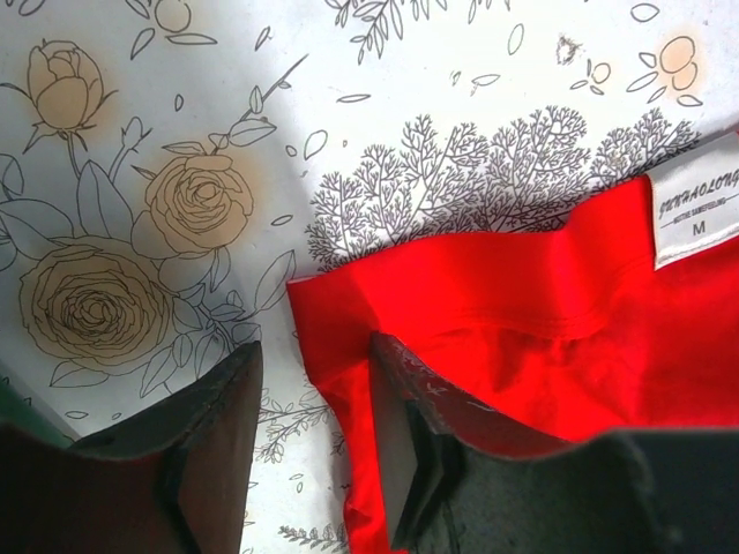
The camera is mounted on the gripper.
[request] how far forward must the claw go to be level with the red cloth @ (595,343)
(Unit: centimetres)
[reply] Only counting the approach direction, the red cloth @ (595,343) is forward of the fingertip plane by 1 centimetre.
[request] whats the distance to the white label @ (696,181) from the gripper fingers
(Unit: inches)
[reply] The distance from the fingertips to the white label @ (696,181) is 5 inches.
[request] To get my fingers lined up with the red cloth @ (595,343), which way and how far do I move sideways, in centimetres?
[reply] The arm's lateral step to align the jaws with the red cloth @ (595,343) is 9 centimetres right.
